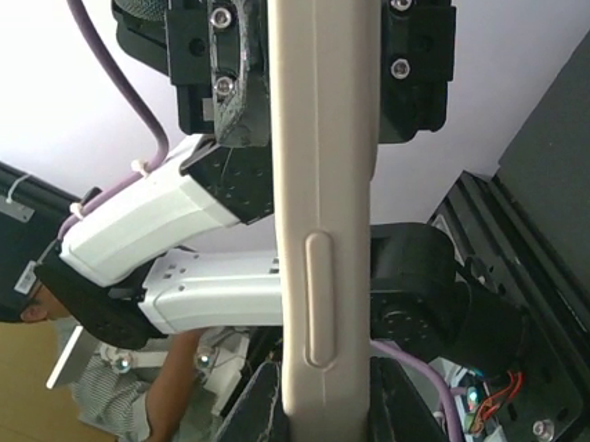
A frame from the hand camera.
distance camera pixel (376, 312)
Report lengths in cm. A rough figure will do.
38
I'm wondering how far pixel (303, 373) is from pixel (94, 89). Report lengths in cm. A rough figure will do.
67
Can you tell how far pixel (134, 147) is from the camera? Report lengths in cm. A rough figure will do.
70
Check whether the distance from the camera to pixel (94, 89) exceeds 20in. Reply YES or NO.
YES.
